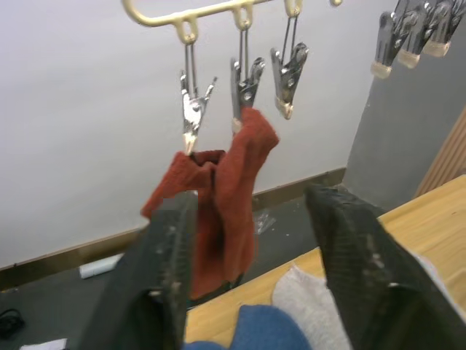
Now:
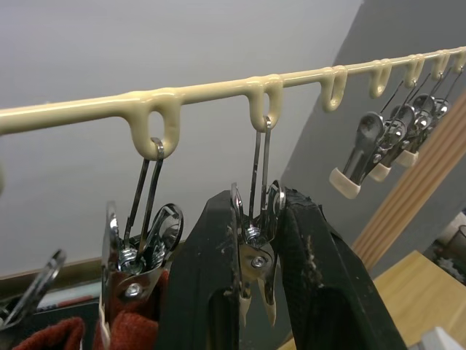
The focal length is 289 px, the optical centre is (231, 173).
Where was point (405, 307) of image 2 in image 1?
out of view
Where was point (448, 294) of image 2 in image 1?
out of view
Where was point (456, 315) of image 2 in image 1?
out of view
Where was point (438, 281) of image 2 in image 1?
out of view
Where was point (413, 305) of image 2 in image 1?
out of view
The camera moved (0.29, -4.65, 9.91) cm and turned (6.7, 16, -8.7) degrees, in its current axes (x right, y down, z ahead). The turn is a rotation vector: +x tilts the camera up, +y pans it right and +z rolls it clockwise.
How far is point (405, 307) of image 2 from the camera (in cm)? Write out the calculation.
Match in image 1: out of view, so can't triangulate
Depth by eye ≈ 39.5 cm
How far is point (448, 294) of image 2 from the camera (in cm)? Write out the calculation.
Match in image 1: out of view, so can't triangulate
Depth by eye ≈ 43.7 cm
